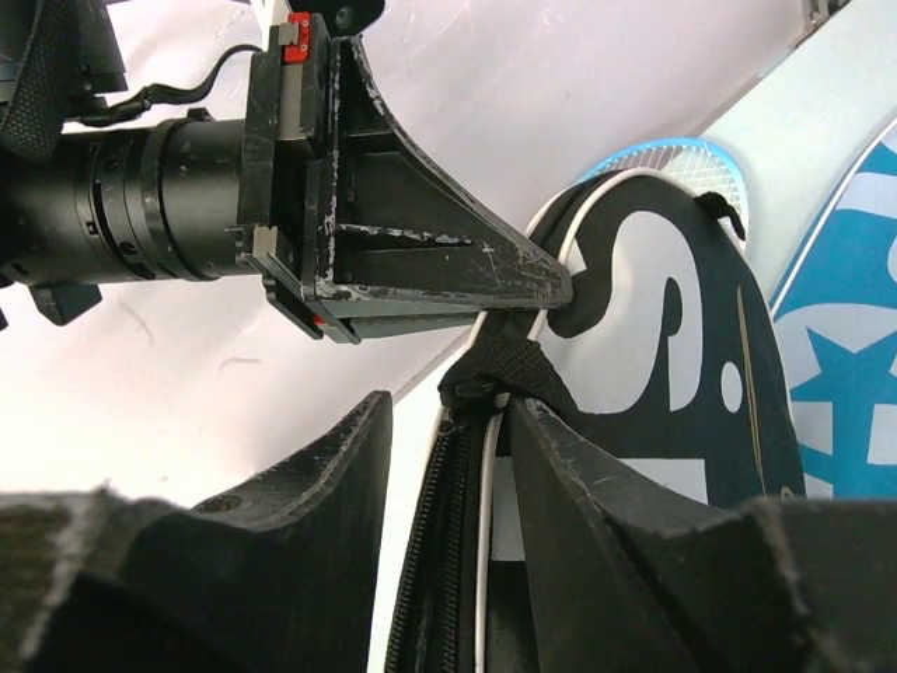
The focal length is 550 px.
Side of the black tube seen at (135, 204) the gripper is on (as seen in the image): right
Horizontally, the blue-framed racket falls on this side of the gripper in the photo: right
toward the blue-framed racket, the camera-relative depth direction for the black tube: farther
